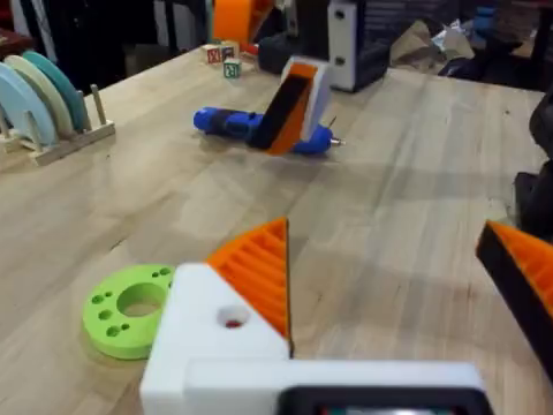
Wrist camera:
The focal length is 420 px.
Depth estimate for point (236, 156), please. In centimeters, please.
Around 58.7 cm.
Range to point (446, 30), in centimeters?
Its depth is about 165.8 cm.
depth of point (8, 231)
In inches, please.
17.5 in or so.
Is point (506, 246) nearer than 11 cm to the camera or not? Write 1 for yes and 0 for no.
0
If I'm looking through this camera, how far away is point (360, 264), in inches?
Looks like 16.3 in.
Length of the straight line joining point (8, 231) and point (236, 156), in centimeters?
Estimated: 28.2 cm.
